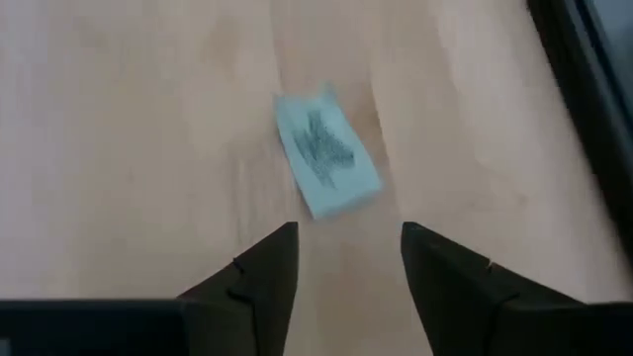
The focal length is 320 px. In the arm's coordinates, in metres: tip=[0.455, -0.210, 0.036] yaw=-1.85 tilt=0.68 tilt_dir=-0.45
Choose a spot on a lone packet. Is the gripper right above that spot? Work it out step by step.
Lone packet: pixel (326, 153)
Going straight down, the gripper lands at: (331, 244)
Gap right in the image ~ -0.003 m
Gap up in the image ~ 0.041 m
Image right, in the arm's axes = (cos(yaw), sin(yaw)) = (cos(-1.85), sin(-1.85)) = (-0.276, -0.961)
Image up, in the arm's axes = (-sin(yaw), cos(yaw)) = (0.961, -0.276)
Move = gap right * image right + gap up * image up = -0.003 * (-0.276, -0.961) + 0.041 * (0.961, -0.276) = (0.040, -0.008) m
Target = tip + move = (0.455, -0.210) + (0.040, -0.008) = (0.495, -0.218) m
Distance to move = sqrt(0.040**2 + (-0.008)**2) = 0.041 m
Lined up (within 0.02 m)? 0.041 >= 0.02, so no
